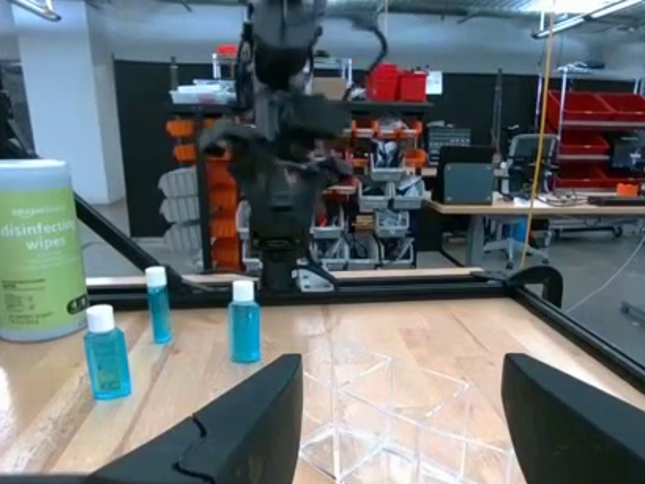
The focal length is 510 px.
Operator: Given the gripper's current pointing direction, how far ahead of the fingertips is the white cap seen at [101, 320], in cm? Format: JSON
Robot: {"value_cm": 33.7}
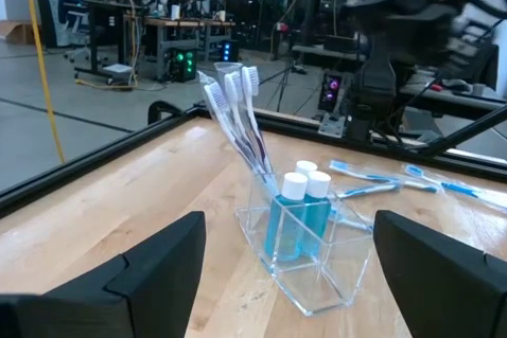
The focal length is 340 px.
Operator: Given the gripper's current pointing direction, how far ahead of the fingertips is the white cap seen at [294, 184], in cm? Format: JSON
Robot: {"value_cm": 21.2}
